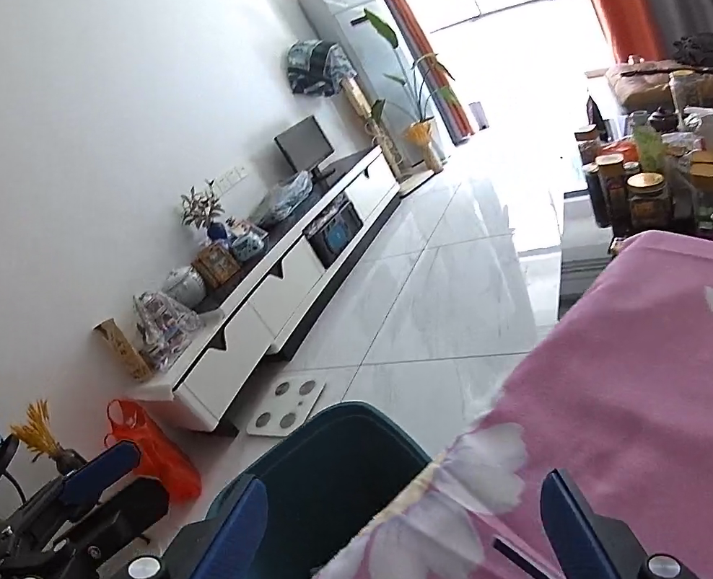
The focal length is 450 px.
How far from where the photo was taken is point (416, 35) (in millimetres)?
3106

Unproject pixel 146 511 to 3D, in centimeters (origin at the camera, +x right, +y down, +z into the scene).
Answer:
(-8.5, 8.2, 14.4)

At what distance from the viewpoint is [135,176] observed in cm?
184.6

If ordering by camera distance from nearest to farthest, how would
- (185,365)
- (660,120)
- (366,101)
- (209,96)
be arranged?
(660,120) → (185,365) → (209,96) → (366,101)

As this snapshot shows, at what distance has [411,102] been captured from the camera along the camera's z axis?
312.5 centimetres

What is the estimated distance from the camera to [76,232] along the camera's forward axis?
1.587 metres

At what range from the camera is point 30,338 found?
4.475 ft

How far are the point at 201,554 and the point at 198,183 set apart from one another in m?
2.284

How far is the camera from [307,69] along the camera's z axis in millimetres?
2789

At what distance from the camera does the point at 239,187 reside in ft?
7.691

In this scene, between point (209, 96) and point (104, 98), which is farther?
point (209, 96)

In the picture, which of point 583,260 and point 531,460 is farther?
point 583,260

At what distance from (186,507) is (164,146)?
1655 mm

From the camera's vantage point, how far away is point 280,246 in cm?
202.9

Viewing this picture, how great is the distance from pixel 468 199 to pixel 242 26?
1.882 m

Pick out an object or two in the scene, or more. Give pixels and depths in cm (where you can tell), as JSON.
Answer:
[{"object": "bin", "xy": [325, 466], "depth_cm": 41.7}, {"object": "orange bag", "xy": [145, 445]}]

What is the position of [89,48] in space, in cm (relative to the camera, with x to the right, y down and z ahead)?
(-132.5, -124.8, 165.8)

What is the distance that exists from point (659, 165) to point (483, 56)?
11.349 ft
